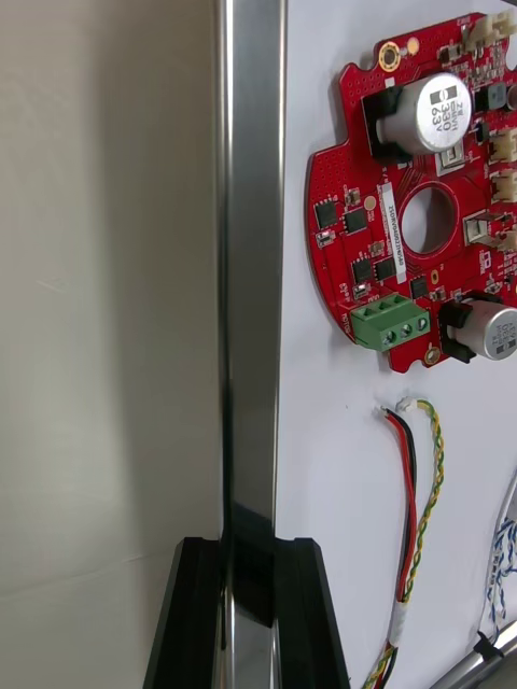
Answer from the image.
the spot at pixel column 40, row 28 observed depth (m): 0.093
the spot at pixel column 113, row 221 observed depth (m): 0.111
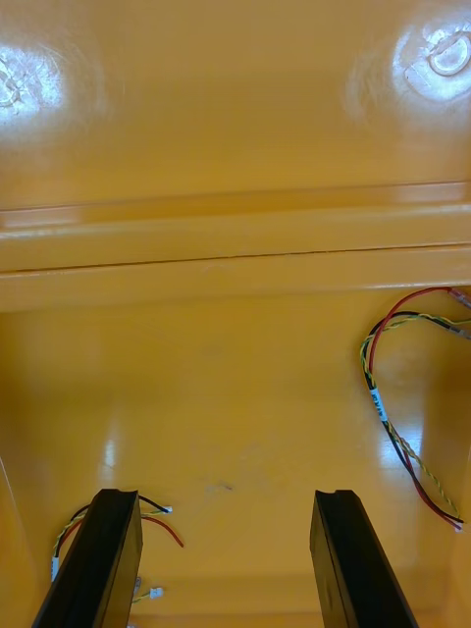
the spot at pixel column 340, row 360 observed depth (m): 0.222
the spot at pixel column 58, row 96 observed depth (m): 0.179
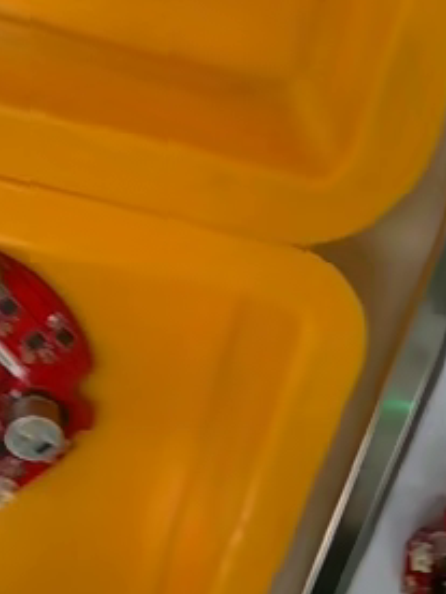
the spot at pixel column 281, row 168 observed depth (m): 0.184
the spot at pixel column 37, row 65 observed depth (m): 0.205
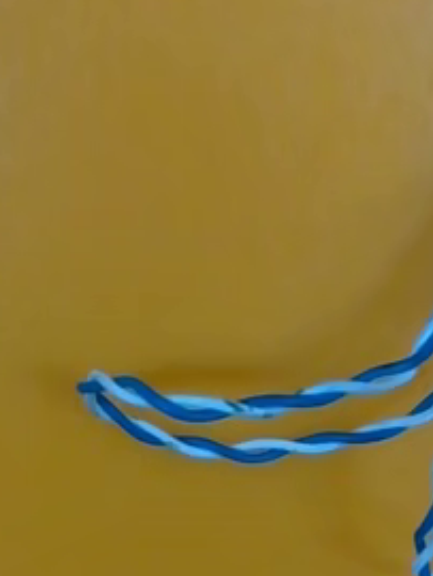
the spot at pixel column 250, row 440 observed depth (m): 0.095
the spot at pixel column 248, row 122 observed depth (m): 0.091
